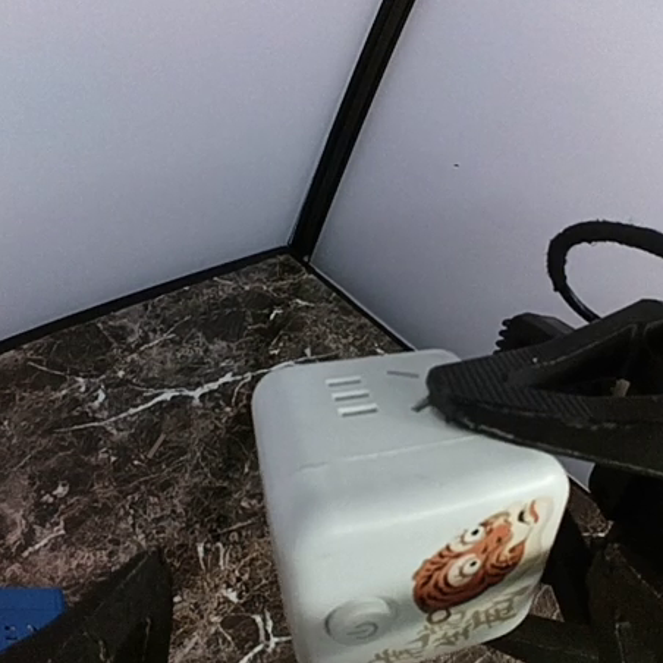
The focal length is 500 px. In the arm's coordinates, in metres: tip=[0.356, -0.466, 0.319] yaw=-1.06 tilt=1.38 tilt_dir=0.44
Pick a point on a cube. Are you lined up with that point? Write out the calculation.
Cube: at (395, 517)
Where the gripper would land, going straight down: (387, 585)
Gap right in the picture ≈ -0.008 m
Gap up in the picture ≈ 0.001 m
Picture right, in the arm's axes = (cos(yaw), sin(yaw)) = (cos(-1.06), sin(-1.06)) = (0.489, -0.872)
Picture up, in the arm's axes = (-sin(yaw), cos(yaw)) = (0.872, 0.489)
Move = gap right × picture right + gap up × picture up = -0.008 × (0.489, -0.872) + 0.001 × (0.872, 0.489) = (-0.003, 0.007) m
Target = tip + move = (0.356, -0.466) + (-0.003, 0.007) = (0.353, -0.459) m
Distance to move = √((-0.003)² + 0.007²) = 0.008 m
Lined up (within 0.02 m)? 0.008 < 0.02, so yes
